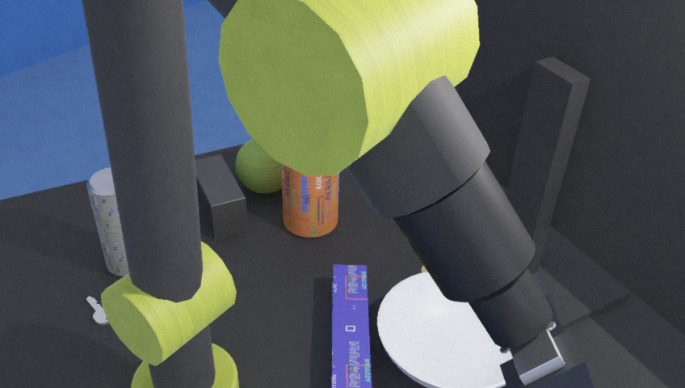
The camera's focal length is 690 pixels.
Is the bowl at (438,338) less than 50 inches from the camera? Yes
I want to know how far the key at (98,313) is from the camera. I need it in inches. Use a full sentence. The distance between the lens and the key at (98,313) is 31.5 inches.
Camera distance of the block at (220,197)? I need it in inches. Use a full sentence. Seen from the camera, the block at (220,197) lies at a depth of 35.0 inches.
